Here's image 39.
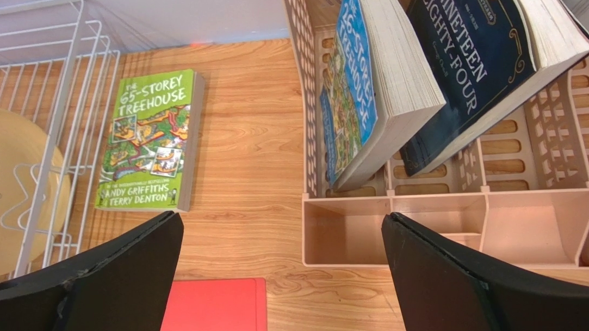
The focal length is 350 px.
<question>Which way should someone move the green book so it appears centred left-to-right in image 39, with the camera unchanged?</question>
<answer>Right.</answer>
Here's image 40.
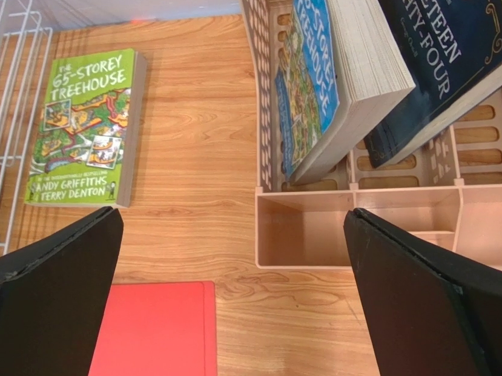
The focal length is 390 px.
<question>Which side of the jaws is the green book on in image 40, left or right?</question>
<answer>Left.</answer>
